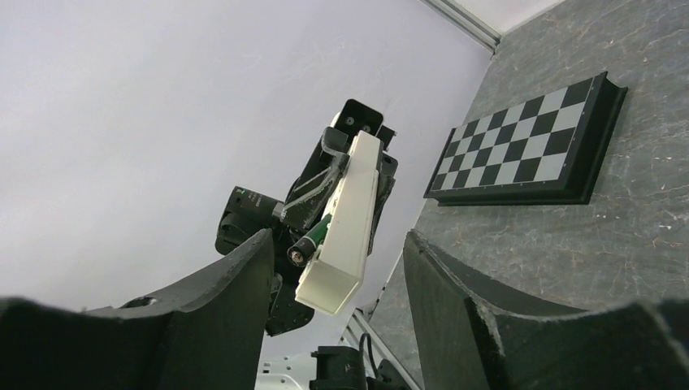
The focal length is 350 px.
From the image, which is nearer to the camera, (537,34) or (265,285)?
(265,285)

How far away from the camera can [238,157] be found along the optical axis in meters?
0.730

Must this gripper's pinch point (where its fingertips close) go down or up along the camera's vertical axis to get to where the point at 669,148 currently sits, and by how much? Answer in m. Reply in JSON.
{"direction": "up", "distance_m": 0.064}

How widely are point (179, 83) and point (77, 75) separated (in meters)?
0.178

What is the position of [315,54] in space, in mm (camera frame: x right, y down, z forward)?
(-59, -307, 761)

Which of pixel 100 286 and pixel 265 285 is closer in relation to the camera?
pixel 265 285

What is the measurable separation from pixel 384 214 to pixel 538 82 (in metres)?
0.401

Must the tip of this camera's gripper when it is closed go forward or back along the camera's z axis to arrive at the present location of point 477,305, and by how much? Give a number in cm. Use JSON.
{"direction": "back", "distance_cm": 7.7}

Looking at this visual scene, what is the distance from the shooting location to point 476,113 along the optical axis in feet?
2.401

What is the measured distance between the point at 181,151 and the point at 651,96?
736 mm

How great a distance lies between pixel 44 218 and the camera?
2.113 feet

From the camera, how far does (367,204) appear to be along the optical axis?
191 millimetres

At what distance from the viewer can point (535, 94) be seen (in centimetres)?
57.8

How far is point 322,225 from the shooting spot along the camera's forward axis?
0.174 m

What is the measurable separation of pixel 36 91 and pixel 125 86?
147 millimetres

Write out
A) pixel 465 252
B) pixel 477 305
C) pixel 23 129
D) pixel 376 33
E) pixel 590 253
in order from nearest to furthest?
pixel 477 305 → pixel 590 253 → pixel 465 252 → pixel 23 129 → pixel 376 33

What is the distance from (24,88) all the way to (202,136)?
0.312 meters

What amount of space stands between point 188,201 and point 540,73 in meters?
0.694

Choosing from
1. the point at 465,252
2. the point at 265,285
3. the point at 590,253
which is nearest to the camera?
the point at 265,285

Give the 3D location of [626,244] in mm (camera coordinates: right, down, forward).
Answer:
(276, 47, 337)

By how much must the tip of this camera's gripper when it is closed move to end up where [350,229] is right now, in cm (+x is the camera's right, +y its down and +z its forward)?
(0.5, -0.1, 2.1)

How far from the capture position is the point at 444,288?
3.52 inches

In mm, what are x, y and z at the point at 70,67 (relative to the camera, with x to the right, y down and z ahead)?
(-508, -240, 649)

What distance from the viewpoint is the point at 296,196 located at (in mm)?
269

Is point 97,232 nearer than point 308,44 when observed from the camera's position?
Yes

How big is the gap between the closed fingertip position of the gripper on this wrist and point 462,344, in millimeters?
79

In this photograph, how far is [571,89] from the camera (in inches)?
17.76
